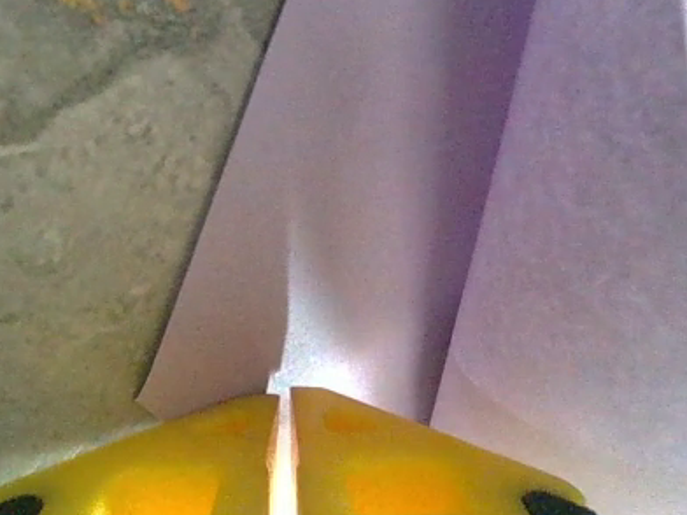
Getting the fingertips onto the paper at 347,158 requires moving 7 mm right, 41 mm up and 3 mm back.
